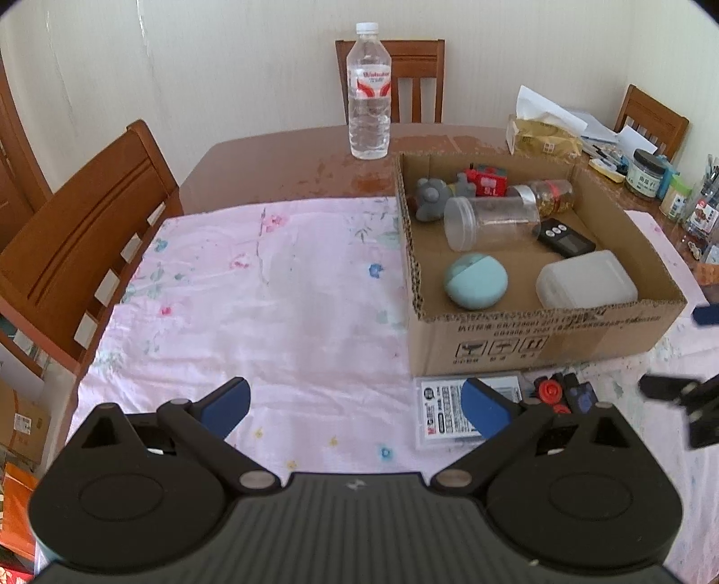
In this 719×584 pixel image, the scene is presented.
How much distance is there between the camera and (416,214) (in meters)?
0.33

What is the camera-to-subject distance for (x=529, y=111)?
17.45 inches

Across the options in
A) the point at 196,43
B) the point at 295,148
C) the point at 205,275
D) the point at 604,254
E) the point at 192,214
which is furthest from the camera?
the point at 196,43

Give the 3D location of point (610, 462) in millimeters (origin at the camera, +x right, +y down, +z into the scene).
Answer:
(58, 37, 53)

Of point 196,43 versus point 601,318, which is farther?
point 196,43

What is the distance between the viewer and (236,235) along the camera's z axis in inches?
14.62

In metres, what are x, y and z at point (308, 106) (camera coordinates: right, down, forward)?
(-0.179, -0.738, 1.108)

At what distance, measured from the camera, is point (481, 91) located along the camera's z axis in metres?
1.05

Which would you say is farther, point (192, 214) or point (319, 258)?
point (192, 214)

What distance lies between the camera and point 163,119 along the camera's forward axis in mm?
1072

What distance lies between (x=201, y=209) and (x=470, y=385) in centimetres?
43.7

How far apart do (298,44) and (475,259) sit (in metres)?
1.13

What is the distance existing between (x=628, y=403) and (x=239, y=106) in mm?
1394

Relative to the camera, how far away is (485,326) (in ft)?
0.62

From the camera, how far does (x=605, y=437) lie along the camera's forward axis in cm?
7.0

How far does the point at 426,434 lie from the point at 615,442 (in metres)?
0.15

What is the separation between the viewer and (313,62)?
38.39 inches

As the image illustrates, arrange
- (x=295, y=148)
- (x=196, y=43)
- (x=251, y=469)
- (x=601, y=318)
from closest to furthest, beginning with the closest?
(x=251, y=469) < (x=601, y=318) < (x=295, y=148) < (x=196, y=43)

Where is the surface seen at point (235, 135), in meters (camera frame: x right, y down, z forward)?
(-0.487, -0.669, 1.174)

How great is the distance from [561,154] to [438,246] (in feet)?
1.19

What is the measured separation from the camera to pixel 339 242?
1.149 ft

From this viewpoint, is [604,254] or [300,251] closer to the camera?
[604,254]

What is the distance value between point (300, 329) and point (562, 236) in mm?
288
